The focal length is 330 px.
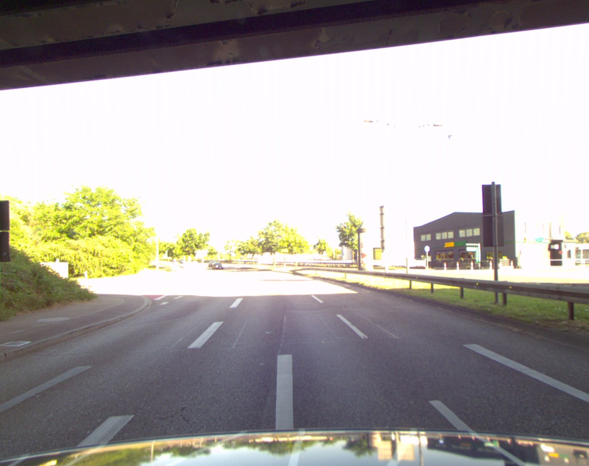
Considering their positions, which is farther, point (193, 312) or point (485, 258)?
point (485, 258)

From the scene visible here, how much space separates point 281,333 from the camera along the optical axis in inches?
304

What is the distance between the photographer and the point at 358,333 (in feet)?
24.2

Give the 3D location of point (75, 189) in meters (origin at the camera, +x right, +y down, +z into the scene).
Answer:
(-35.80, -6.98, 56.32)

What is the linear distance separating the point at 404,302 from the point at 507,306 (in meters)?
3.39

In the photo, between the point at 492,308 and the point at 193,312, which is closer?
the point at 492,308

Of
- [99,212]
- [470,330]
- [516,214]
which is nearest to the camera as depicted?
[470,330]

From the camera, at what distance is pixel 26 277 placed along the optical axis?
13.5 metres

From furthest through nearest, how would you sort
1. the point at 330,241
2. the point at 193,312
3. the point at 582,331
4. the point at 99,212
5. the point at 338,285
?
the point at 330,241
the point at 99,212
the point at 338,285
the point at 193,312
the point at 582,331

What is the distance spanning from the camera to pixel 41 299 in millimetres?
12293

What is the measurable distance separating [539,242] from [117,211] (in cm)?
6042

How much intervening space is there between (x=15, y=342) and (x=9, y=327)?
2238 mm

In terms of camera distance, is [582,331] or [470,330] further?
[470,330]

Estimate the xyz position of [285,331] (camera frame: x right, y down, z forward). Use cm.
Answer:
(-19, 240, 782)

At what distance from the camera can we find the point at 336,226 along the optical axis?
5660 cm

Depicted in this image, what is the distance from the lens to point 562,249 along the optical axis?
1668 inches

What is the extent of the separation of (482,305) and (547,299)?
3.43 m

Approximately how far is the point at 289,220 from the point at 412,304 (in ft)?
136

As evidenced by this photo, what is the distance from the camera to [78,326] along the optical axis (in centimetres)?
893

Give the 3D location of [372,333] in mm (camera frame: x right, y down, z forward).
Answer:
(1807, 2294, 7323)

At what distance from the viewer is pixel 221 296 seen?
17601mm

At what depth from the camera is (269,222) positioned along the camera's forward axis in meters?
62.7

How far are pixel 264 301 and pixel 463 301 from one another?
8.01 m
